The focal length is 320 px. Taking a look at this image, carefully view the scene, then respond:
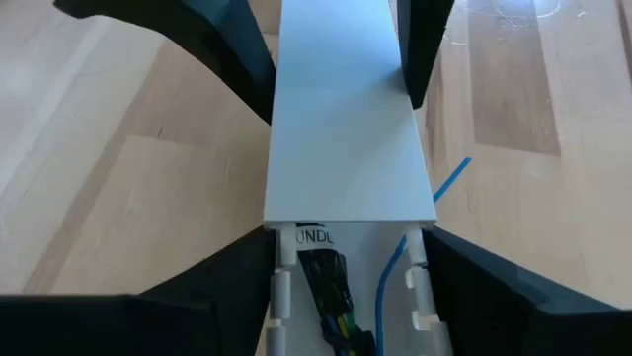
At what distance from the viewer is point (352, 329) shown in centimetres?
11.1

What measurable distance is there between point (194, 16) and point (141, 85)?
110 mm

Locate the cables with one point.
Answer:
(331, 285)

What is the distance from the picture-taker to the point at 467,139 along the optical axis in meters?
0.169

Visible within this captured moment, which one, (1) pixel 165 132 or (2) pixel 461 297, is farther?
(1) pixel 165 132

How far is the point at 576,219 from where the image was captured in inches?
6.09

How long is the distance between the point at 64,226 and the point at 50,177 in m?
0.029

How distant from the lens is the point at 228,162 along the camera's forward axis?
6.38 inches

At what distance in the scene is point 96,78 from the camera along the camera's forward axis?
179mm

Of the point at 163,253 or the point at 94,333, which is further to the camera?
the point at 163,253

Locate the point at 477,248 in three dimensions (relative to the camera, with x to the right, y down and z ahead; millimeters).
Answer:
(41, 17, 83)

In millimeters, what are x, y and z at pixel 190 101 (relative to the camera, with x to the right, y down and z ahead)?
(-70, -44, 174)

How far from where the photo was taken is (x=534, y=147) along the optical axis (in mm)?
168

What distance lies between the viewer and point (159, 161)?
0.160m

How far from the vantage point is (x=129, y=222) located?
0.148 metres

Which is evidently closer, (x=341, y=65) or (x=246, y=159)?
(x=341, y=65)

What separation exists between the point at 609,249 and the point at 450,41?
140 millimetres
